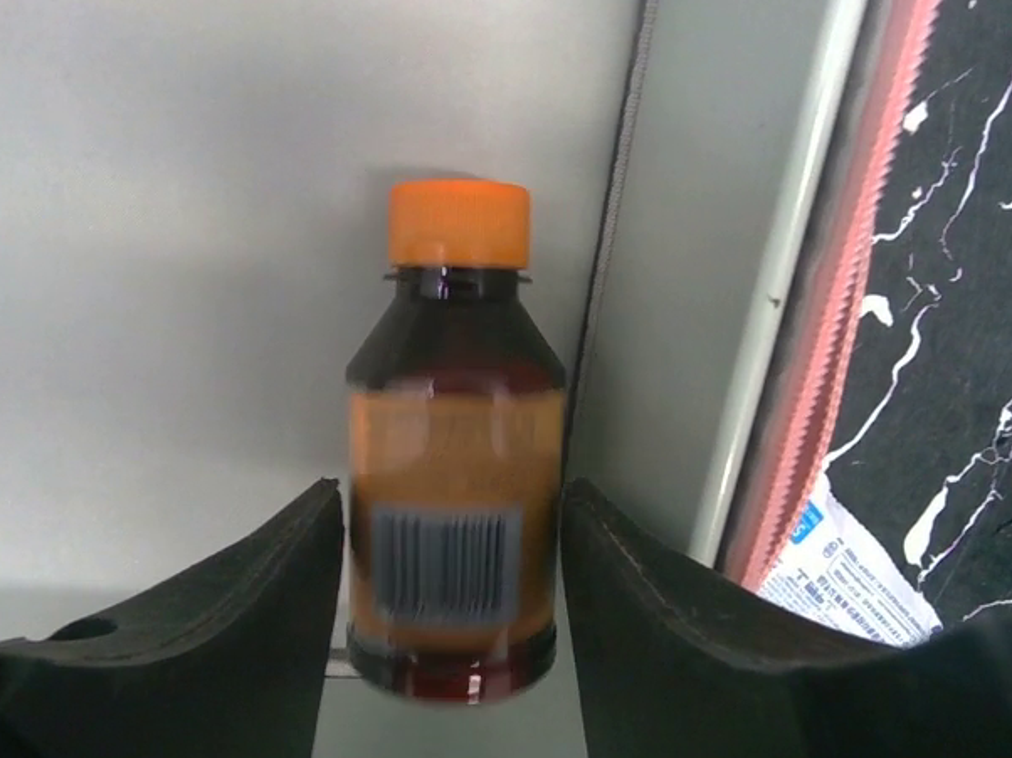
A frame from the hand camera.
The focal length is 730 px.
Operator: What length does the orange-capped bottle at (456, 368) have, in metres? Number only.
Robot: 0.092
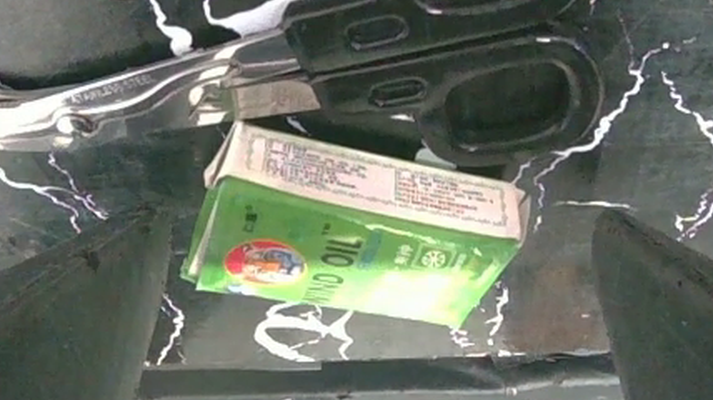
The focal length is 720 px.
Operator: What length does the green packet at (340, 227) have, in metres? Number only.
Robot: 0.057
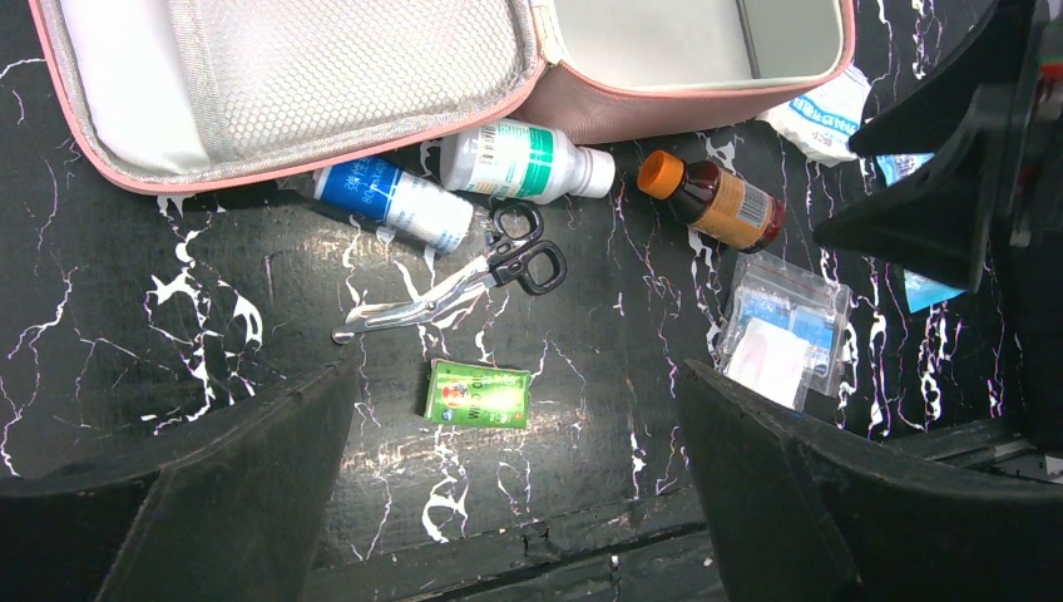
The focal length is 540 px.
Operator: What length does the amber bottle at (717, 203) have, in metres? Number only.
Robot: 0.104
